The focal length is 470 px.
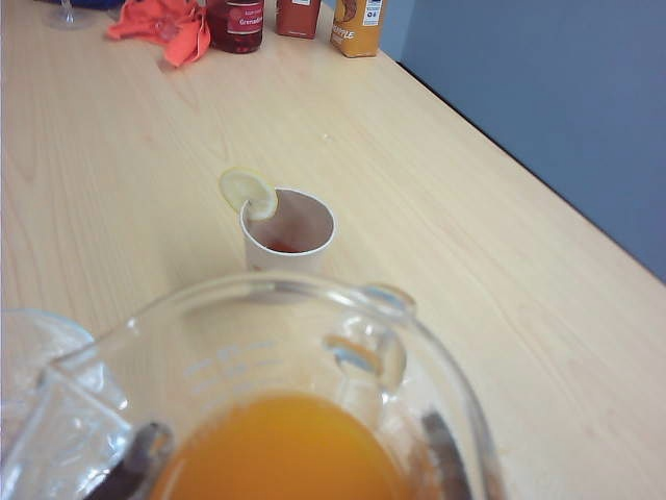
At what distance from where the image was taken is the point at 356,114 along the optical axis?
2.256 ft

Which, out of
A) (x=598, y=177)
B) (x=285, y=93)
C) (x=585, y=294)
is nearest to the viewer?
(x=585, y=294)

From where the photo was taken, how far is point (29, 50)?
65.8cm

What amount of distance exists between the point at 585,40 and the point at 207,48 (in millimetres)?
1446

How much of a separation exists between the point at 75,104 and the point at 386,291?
0.448 metres

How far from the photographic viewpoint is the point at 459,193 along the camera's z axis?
59.1cm

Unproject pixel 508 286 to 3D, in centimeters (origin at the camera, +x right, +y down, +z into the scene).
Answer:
(17.5, 4.0, 49.0)

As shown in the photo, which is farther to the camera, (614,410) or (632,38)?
(632,38)

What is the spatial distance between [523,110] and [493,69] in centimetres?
23.5

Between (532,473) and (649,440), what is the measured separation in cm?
12.0

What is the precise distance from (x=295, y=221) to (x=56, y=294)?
20.4 cm

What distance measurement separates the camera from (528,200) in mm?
607

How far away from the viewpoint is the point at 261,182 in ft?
1.183

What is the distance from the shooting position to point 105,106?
0.591 m

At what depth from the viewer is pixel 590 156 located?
175.8cm

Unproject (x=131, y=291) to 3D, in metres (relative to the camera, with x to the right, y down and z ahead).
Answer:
(-0.177, 0.036, 0.405)

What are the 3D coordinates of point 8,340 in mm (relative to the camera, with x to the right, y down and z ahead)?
(-247, 68, 355)

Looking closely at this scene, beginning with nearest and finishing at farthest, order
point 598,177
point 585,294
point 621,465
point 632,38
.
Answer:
point 621,465 → point 585,294 → point 632,38 → point 598,177

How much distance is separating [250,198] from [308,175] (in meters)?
0.201

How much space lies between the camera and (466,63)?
2.141 meters

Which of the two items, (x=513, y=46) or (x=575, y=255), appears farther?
(x=513, y=46)

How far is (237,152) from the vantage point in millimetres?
572

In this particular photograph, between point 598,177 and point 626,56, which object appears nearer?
point 626,56
